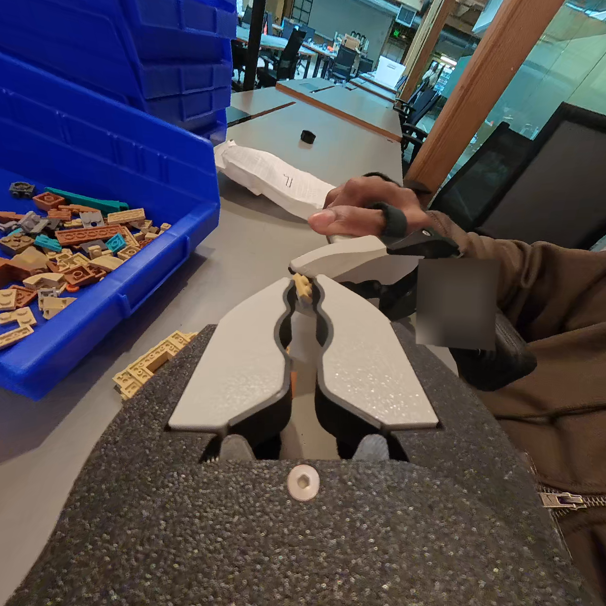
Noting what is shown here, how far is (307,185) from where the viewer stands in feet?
1.50

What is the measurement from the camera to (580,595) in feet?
0.13

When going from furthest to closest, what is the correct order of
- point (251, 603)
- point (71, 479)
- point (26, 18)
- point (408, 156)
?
1. point (408, 156)
2. point (26, 18)
3. point (71, 479)
4. point (251, 603)

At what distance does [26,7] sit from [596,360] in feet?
1.98

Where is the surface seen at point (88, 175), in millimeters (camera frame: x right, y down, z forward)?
(-214, -128, 268)

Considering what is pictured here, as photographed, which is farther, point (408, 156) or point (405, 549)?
point (408, 156)

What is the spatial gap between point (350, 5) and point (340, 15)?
21.3 cm

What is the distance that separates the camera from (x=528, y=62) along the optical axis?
10.619 ft

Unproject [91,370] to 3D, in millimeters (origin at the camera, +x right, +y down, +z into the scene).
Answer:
(-140, 44, 180)

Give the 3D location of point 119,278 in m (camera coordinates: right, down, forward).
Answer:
(-0.117, -0.017, 0.173)

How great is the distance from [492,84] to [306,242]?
149.2 centimetres

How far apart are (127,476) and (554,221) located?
0.89m

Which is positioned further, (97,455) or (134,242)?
(134,242)

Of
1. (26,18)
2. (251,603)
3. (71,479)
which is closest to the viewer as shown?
(251,603)

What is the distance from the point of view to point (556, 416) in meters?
0.25

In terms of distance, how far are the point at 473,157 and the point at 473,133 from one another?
0.11 m

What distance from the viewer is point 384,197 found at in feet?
0.63

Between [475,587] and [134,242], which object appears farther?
[134,242]

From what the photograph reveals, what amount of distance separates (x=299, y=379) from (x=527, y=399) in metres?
0.24

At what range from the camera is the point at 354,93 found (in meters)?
2.27

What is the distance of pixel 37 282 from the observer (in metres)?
0.20

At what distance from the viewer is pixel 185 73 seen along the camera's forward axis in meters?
0.29

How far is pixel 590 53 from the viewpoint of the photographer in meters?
2.55
